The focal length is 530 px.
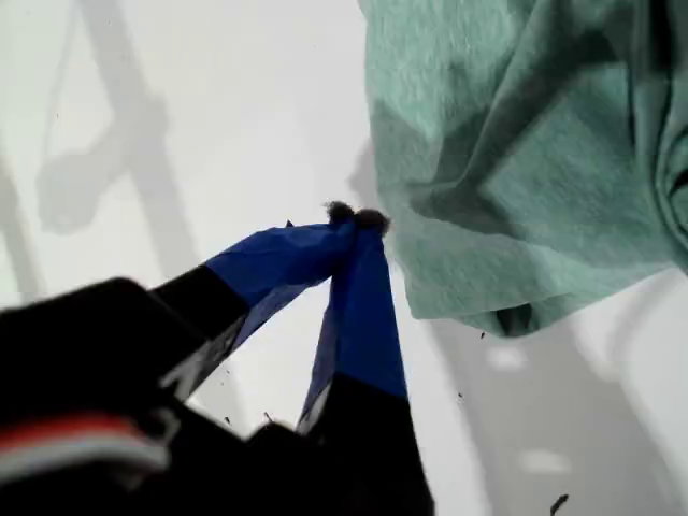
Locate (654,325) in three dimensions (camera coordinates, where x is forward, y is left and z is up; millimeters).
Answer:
(180, -106, -23)

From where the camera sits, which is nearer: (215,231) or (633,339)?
(633,339)

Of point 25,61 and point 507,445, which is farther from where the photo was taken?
point 25,61

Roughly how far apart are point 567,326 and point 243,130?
159 mm

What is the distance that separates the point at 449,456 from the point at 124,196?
0.218 meters

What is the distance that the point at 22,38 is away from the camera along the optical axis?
305mm

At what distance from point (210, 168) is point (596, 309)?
0.180 metres

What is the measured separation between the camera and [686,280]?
0.566 feet

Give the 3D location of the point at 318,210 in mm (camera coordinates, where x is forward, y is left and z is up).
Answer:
(232, 10, 21)

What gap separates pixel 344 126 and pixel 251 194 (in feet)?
0.195

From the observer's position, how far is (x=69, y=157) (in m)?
0.312

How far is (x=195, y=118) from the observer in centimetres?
25.4

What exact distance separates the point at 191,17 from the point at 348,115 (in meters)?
0.090

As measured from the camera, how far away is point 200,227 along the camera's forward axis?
0.892 ft

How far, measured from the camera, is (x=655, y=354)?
18.2 centimetres

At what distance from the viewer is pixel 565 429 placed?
0.205 metres

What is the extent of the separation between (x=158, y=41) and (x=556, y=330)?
21.9 centimetres

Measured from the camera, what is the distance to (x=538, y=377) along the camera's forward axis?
20.4cm

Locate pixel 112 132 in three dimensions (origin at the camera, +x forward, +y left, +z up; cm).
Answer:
(28.7, 12.3, 6.8)

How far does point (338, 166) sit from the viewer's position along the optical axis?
222 mm
